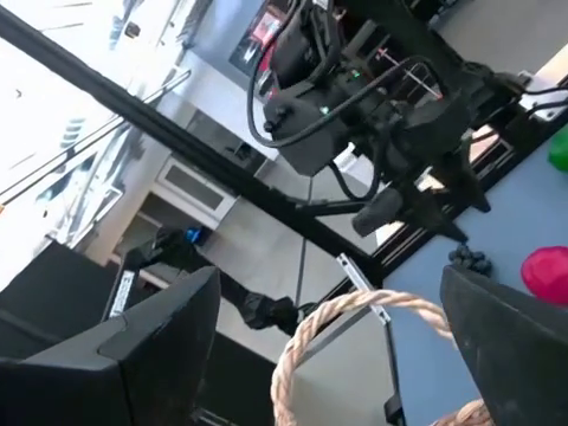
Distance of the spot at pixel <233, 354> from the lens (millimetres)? 2504mm
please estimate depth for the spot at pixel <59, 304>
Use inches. 77in
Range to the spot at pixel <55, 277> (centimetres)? 204cm
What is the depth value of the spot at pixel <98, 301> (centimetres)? 208cm
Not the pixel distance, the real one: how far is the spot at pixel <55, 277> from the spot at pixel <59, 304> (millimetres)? 166mm
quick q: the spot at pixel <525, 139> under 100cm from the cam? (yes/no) Yes
